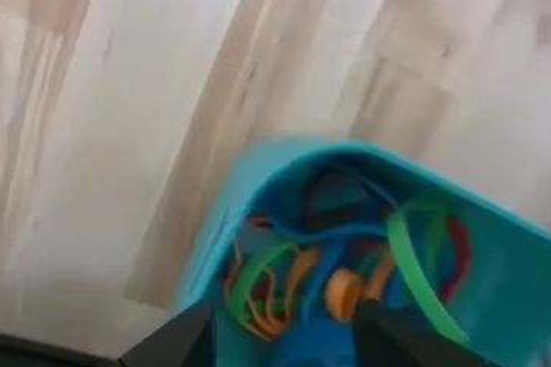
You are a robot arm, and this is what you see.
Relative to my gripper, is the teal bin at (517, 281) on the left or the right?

right

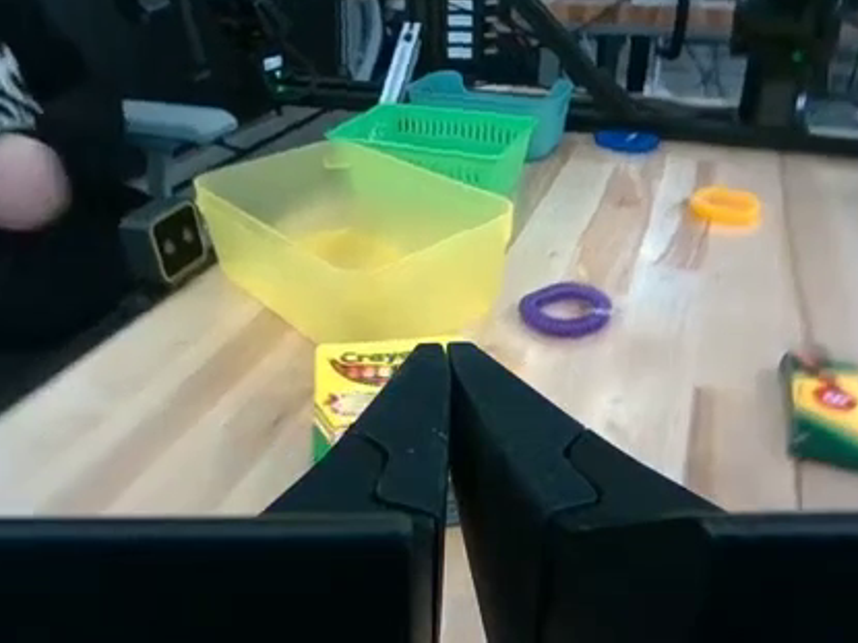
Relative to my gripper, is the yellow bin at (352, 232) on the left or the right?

left

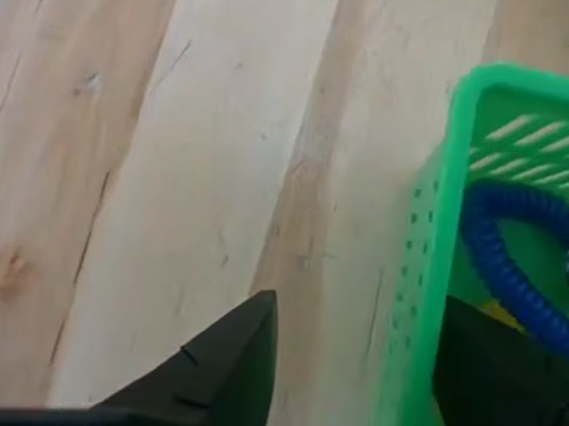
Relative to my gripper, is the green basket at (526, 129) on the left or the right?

right

